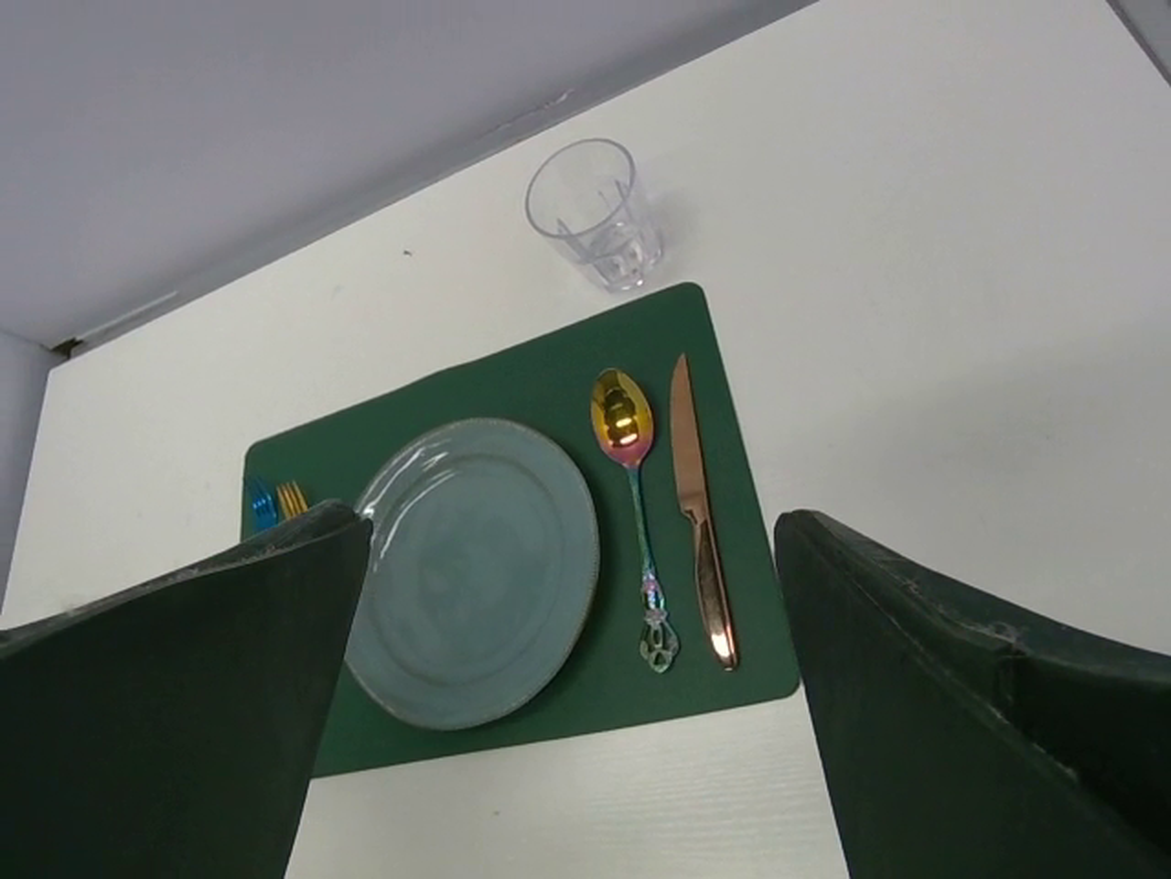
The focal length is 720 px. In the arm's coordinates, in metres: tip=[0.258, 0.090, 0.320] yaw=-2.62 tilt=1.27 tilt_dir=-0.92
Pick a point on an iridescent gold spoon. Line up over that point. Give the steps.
Iridescent gold spoon: pixel (619, 411)
Spot straight below the gripper: (794, 649)
Gap right in the image ≈ -0.099 m
Gap up in the image ≈ 0.161 m
Image right, in the arm's axes = (cos(yaw), sin(yaw)) = (cos(-2.62), sin(-2.62)) = (-0.867, -0.498)
Image up, in the arm's axes = (-sin(yaw), cos(yaw)) = (0.498, -0.867)
Move = gap right · image right + gap up · image up = -0.099 · (-0.867, -0.498) + 0.161 · (0.498, -0.867) = (0.166, -0.090) m
Goal = tip + move = (0.258, 0.090) + (0.166, -0.090) = (0.424, 0.000) m
Length of the move = √(0.166² + (-0.090)²) = 0.189 m
Lined up to begin with (within 0.02 m)? 0.189 ≥ 0.02, so no
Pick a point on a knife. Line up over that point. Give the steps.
Knife: pixel (685, 431)
Spot straight below the gripper: (794, 649)
Gap right in the image ≈ -0.059 m
Gap up in the image ≈ 0.147 m
Image right, in the arm's axes = (cos(yaw), sin(yaw)) = (cos(-2.62), sin(-2.62)) = (-0.867, -0.498)
Image up, in the arm's axes = (-sin(yaw), cos(yaw)) = (0.498, -0.867)
Move = gap right · image right + gap up · image up = -0.059 · (-0.867, -0.498) + 0.147 · (0.498, -0.867) = (0.124, -0.098) m
Goal = tip + move = (0.258, 0.090) + (0.124, -0.098) = (0.382, -0.008) m
Length of the move = √(0.124² + (-0.098)²) = 0.158 m
Lined up to begin with (within 0.02 m)? 0.158 ≥ 0.02, so no
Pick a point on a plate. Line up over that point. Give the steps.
Plate: pixel (482, 572)
Spot straight below the gripper: (794, 649)
Gap right in the image ≈ -0.212 m
Gap up in the image ≈ 0.061 m
Image right, in the arm's axes = (cos(yaw), sin(yaw)) = (cos(-2.62), sin(-2.62)) = (-0.867, -0.498)
Image up, in the arm's axes = (-sin(yaw), cos(yaw)) = (0.498, -0.867)
Move = gap right · image right + gap up · image up = -0.212 · (-0.867, -0.498) + 0.061 · (0.498, -0.867) = (0.214, 0.053) m
Goal = tip + move = (0.258, 0.090) + (0.214, 0.053) = (0.472, 0.143) m
Length of the move = √(0.214² + 0.053²) = 0.220 m
Lined up to begin with (within 0.02 m)? 0.220 ≥ 0.02, so no
